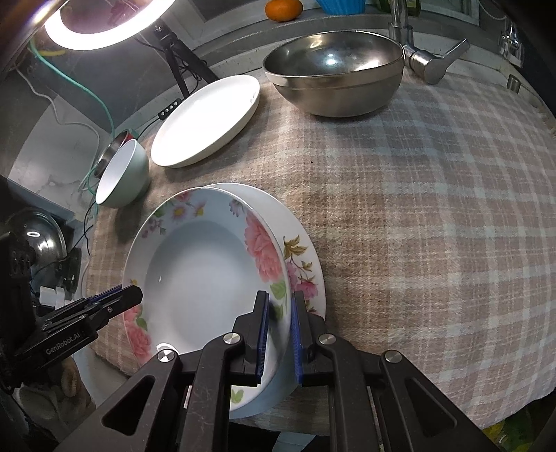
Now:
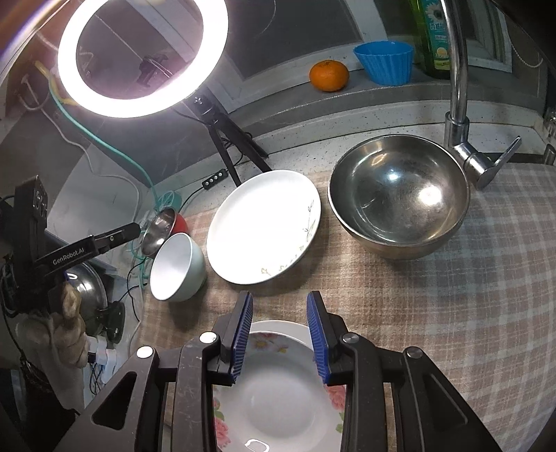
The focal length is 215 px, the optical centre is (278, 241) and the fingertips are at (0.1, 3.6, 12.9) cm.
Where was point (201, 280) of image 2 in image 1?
[142, 179]
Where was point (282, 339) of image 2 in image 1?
[199, 195]
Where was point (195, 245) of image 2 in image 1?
[140, 147]
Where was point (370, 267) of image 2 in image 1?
[310, 132]
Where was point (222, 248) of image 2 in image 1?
[166, 147]
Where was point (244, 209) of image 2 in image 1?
[192, 114]
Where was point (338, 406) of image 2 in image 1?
[267, 278]
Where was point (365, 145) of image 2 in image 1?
[307, 38]
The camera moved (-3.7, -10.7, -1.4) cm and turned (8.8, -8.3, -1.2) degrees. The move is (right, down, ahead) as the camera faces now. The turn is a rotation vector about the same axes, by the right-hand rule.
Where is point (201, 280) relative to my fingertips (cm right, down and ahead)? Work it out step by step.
Same point in image 1: (142, 179)
Lens distortion: too large to triangulate
Depth ~ 29.4 cm
Right of the camera ~ -11.3 cm
Down from the camera ~ 5.7 cm
From the fingertips = (right, down, depth) - fingertips = (-11.3, 5.7, 29.4) - (0.1, 3.6, 12.9) = (-11.4, 2.1, 16.5) cm
Between the fingers? no
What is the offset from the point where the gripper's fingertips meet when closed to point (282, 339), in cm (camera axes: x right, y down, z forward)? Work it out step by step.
Same point in image 1: (199, 195)
Lens distortion: too large to triangulate
Depth ~ 19.4 cm
Right of the camera ~ 0.3 cm
Down from the camera ~ 9.6 cm
From the fingertips = (right, down, depth) - fingertips = (0.3, 9.6, 19.4) - (0.1, 3.6, 12.9) = (0.2, 6.0, 6.5) cm
Between the fingers? no
